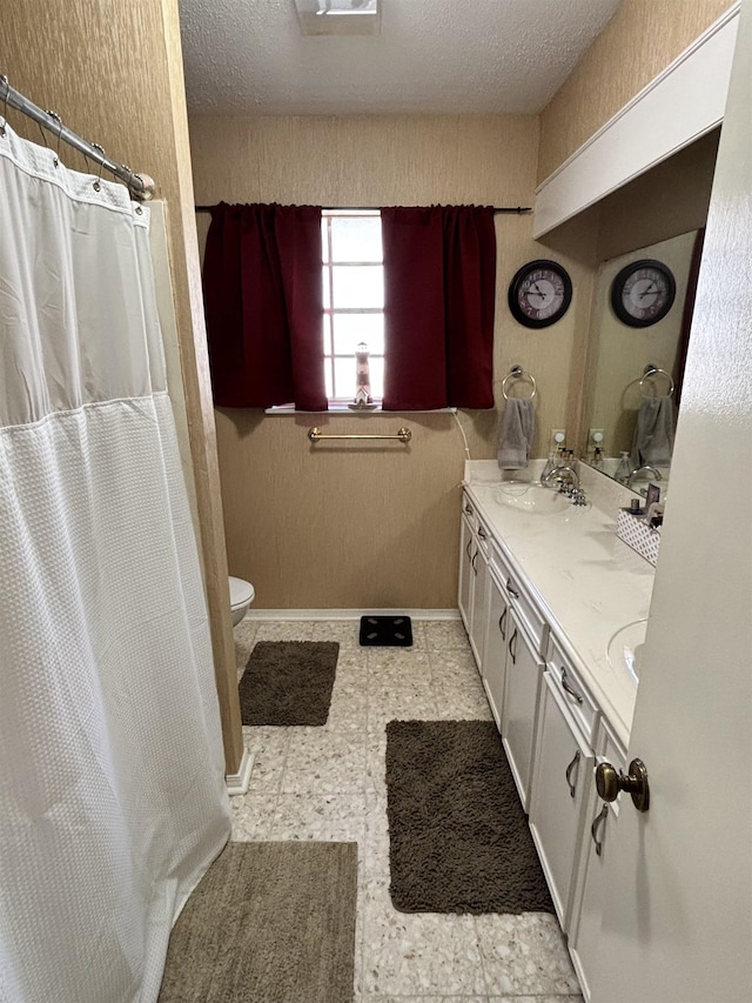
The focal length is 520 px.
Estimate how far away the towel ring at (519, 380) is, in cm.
266.1
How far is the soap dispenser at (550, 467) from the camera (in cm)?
267.8
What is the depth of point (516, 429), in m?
2.63
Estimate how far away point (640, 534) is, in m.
1.83
